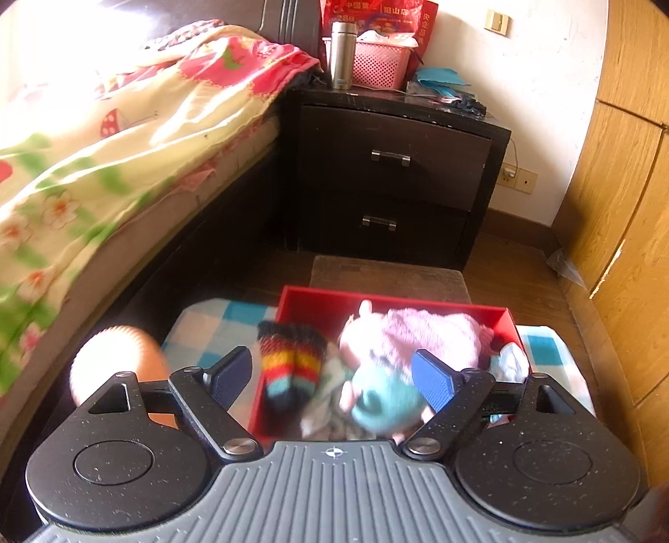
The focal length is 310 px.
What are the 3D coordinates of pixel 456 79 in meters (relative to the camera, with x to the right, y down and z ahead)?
(0.365, -0.604, 0.736)

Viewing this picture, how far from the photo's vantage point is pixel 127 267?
1.072ft

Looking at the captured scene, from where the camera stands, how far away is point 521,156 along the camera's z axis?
930mm

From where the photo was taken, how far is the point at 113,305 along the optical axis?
0.316 meters

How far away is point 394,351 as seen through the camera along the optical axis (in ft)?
0.821

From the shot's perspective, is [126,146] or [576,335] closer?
[126,146]

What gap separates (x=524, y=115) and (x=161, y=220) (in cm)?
113.6

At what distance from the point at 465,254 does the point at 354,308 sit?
0.575 metres

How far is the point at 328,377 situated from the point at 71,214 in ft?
1.085

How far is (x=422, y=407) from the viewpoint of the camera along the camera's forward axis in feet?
0.784

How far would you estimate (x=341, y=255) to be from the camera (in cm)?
90.3

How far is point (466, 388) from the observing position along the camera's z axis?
0.278 ft

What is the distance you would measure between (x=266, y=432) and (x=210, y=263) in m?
0.363

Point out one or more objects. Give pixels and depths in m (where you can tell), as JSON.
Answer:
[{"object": "red box", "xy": [393, 303]}, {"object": "striped sock", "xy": [291, 364], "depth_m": 0.256}]

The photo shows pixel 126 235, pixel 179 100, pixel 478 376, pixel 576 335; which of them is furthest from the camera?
pixel 576 335

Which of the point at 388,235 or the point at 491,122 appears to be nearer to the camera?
the point at 491,122

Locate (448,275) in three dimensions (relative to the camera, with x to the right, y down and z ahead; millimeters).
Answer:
(204, -13, 532)

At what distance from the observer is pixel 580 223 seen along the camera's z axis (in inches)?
32.62
